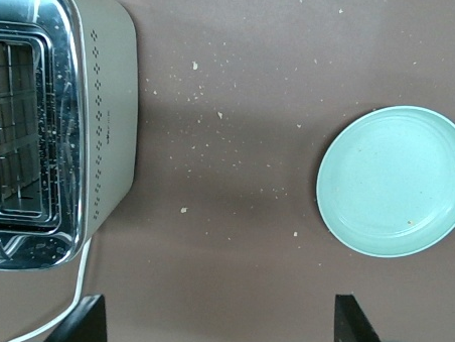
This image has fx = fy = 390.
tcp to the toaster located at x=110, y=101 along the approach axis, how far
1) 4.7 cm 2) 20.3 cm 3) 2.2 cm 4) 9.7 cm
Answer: 2
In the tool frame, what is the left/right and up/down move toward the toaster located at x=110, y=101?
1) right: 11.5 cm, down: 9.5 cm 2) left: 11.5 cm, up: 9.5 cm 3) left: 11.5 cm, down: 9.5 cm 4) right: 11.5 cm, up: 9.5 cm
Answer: 2
